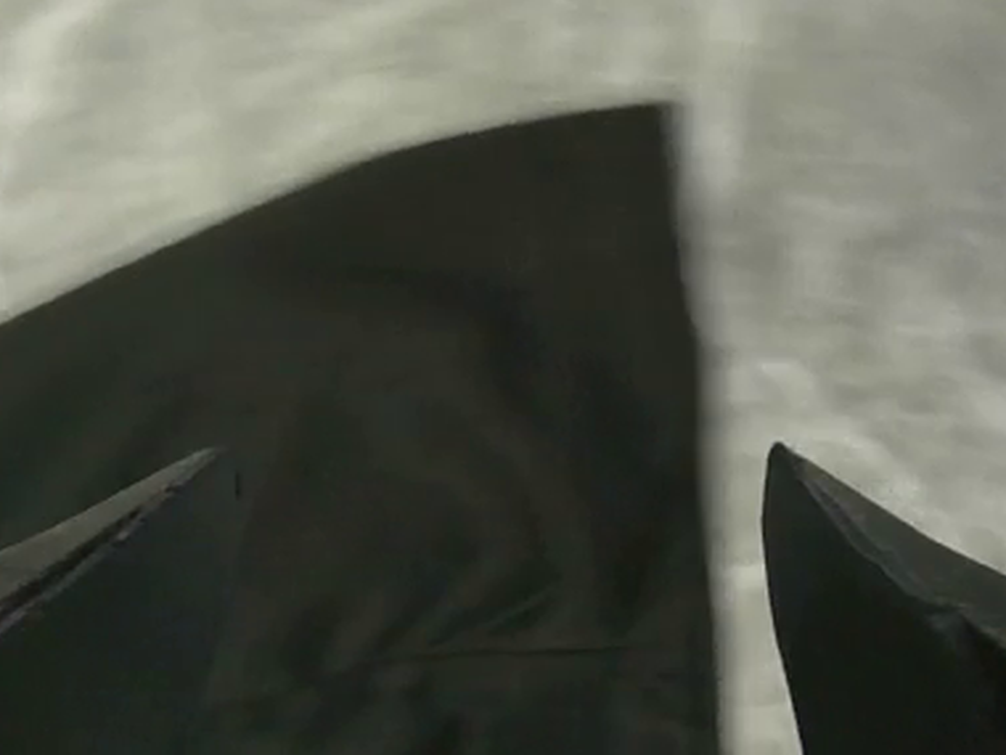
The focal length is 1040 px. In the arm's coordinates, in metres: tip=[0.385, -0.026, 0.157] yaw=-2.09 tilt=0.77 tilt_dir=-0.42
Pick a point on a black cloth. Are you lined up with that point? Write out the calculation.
Black cloth: pixel (448, 743)
Going straight down, the gripper lands at: (567, 357)
Error right in the picture ≈ -0.036 m
Error up in the picture ≈ -0.117 m
Picture right, in the arm's axes = (cos(yaw), sin(yaw)) = (cos(-2.09), sin(-2.09)) = (-0.496, -0.868)
Picture up, in the arm's axes = (-sin(yaw), cos(yaw)) = (0.868, -0.496)
Move = error right · picture right + error up · picture up = -0.036 · (-0.496, -0.868) + (-0.117) · (0.868, -0.496) = (-0.084, 0.089) m
Goal = tip + move = (0.385, -0.026) + (-0.084, 0.089) = (0.301, 0.063) m
Distance to move = √((-0.084)² + 0.089²) = 0.122 m
Lined up (within 0.02 m)? 0.122 ≥ 0.02, so no
